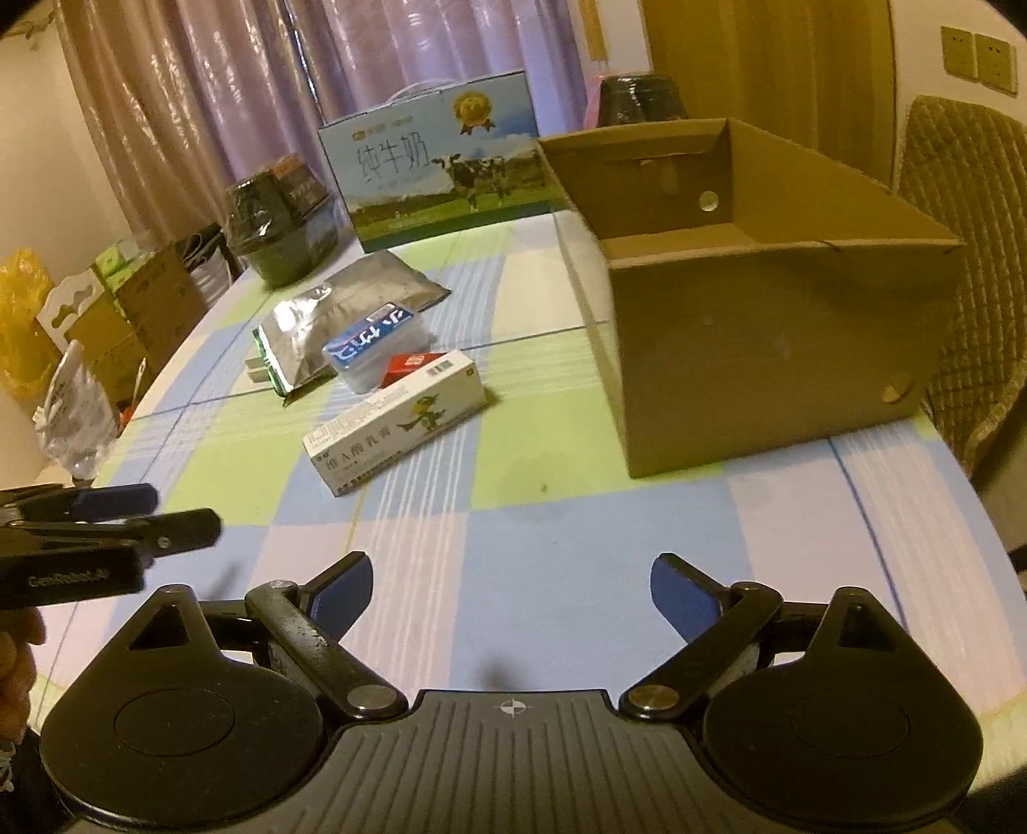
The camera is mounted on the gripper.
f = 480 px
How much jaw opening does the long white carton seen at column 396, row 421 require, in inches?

1.8 inches

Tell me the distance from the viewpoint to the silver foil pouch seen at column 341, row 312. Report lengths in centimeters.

41.7 centimeters

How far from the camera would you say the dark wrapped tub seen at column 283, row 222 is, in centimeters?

55.3 centimeters

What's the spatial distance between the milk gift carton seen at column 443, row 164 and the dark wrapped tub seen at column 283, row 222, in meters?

0.232 meters

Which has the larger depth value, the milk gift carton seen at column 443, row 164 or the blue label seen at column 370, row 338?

The milk gift carton

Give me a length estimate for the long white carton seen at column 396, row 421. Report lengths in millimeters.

125 millimeters

